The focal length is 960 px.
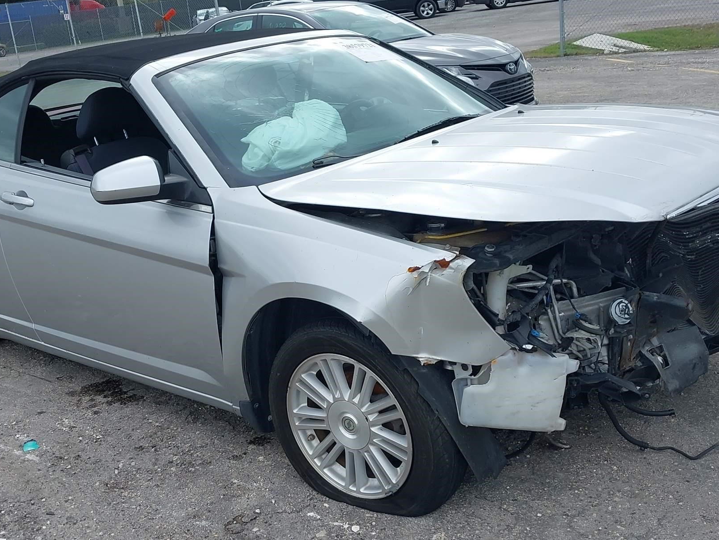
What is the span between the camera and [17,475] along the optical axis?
13.4 feet

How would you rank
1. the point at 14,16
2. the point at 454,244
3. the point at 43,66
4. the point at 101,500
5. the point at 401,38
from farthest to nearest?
the point at 14,16 → the point at 401,38 → the point at 43,66 → the point at 101,500 → the point at 454,244

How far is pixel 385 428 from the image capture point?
3380mm

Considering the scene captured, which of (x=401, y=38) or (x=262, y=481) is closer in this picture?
(x=262, y=481)

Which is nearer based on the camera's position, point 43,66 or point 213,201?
point 213,201

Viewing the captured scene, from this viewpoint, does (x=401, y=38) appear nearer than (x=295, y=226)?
No

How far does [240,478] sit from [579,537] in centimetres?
139

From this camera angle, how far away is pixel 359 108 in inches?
169

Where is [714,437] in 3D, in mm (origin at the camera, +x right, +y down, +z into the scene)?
(1416, 668, 3812)

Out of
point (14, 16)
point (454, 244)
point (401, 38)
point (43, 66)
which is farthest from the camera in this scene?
point (14, 16)

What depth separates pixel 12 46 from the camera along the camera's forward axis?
38.9m

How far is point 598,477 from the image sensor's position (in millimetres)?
3607

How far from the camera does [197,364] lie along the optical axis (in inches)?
154

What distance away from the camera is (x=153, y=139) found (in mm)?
4543

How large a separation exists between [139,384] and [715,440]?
2.82m

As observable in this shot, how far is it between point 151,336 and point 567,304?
1779 millimetres

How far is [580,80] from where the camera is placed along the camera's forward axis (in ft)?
46.1

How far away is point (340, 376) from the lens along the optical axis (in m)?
3.41

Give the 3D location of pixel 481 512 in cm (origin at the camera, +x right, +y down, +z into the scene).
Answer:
(44, 88, 345)

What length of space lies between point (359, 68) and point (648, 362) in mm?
2035

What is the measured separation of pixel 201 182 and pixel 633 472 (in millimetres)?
1996

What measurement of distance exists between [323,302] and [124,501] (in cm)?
127

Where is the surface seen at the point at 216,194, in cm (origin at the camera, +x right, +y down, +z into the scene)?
(-55, -29, 368)
